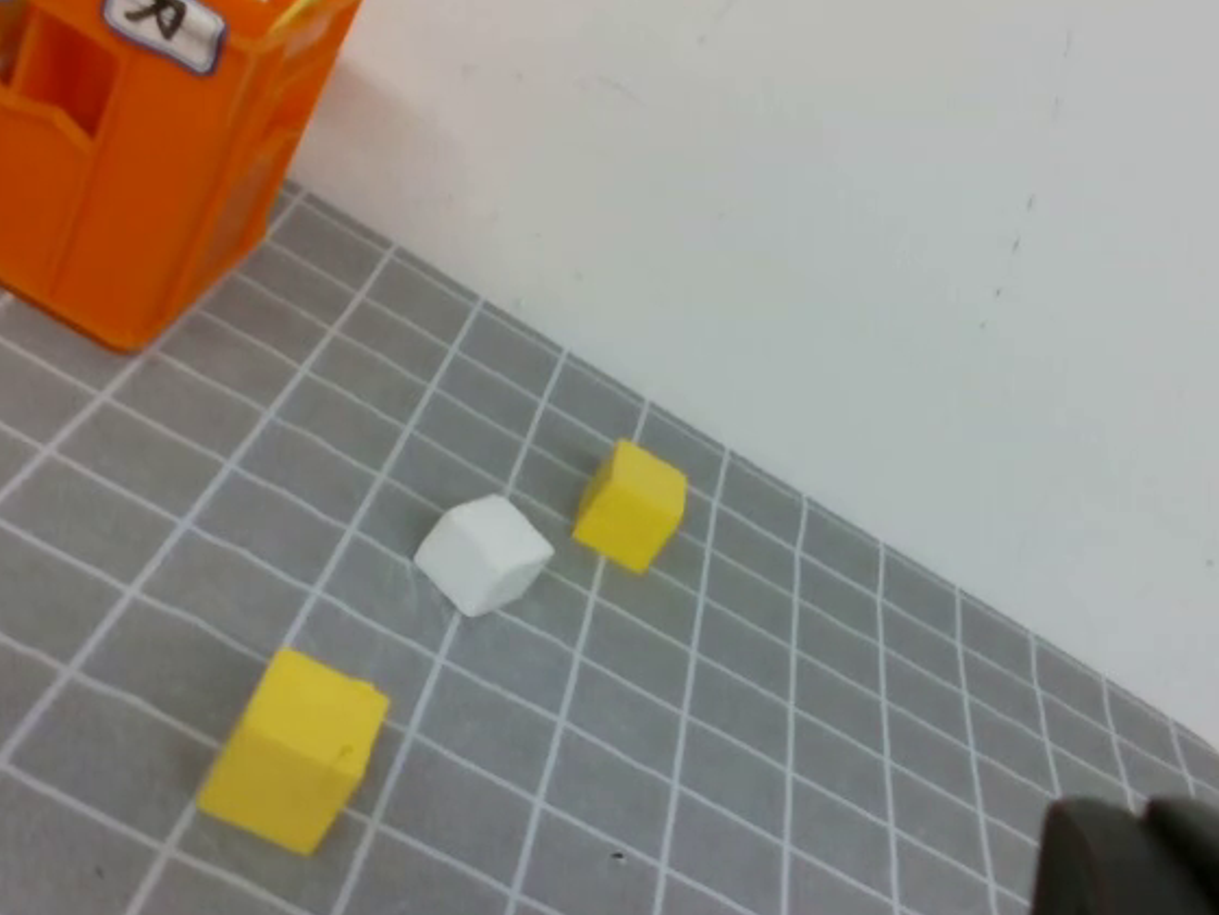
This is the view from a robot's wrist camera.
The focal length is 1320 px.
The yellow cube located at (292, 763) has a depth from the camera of 0.343 m.
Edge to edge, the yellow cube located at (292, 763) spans 0.034 m.
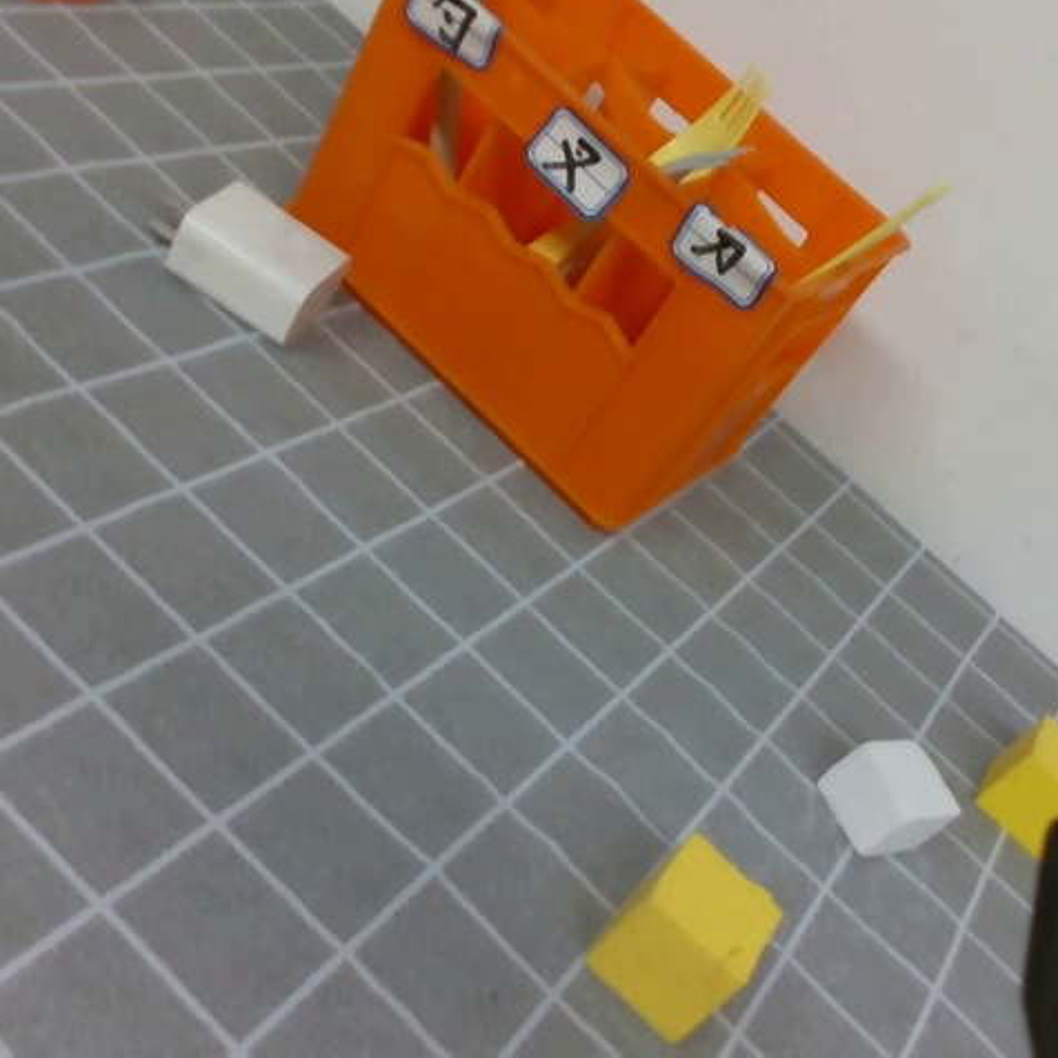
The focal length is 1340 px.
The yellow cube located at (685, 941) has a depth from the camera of 0.359 m.
